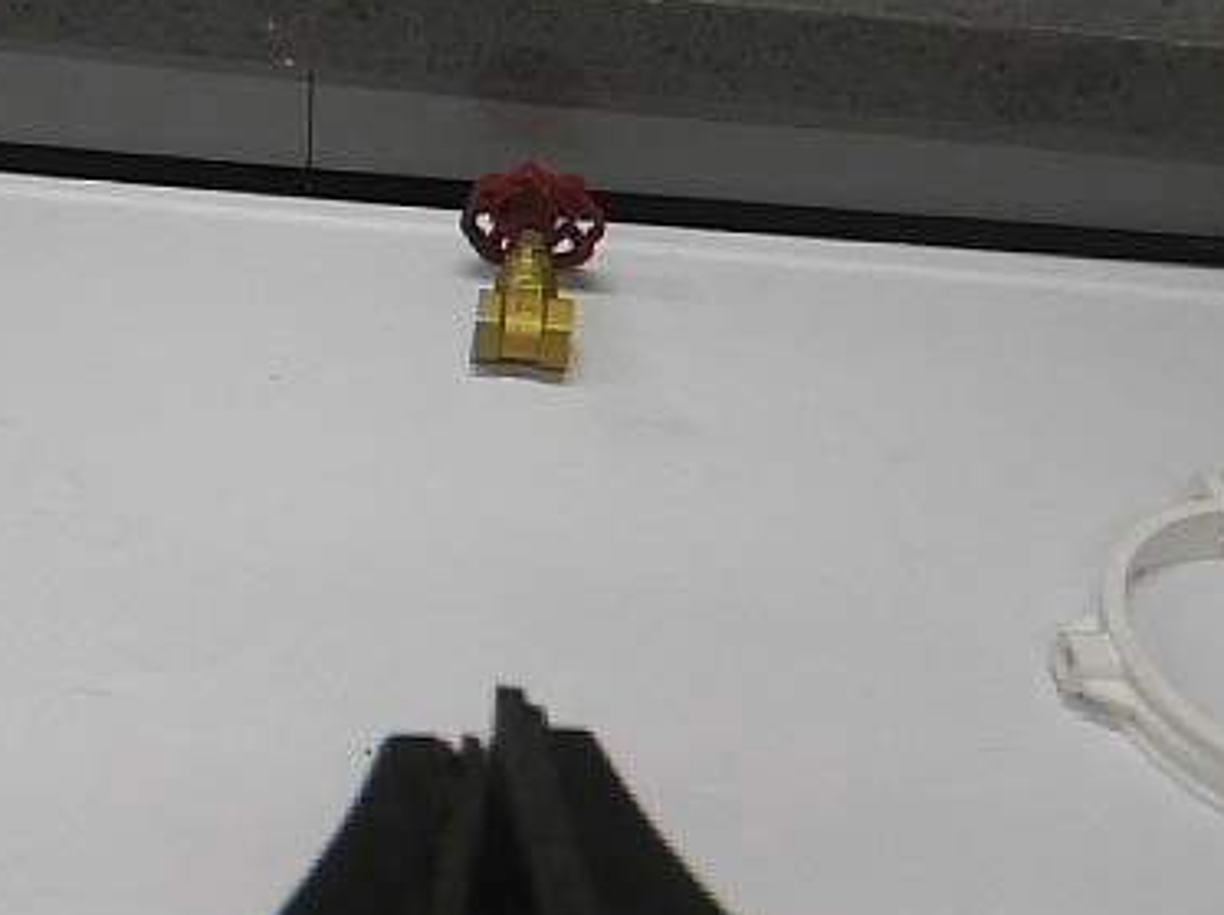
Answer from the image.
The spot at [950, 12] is 10 centimetres above the work surface.
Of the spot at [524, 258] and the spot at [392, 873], the spot at [524, 258] is lower.
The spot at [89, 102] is 3 centimetres above the work surface.
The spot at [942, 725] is 0 centimetres above the work surface.
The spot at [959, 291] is 0 centimetres above the work surface.
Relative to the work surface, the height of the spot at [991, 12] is 10 centimetres.
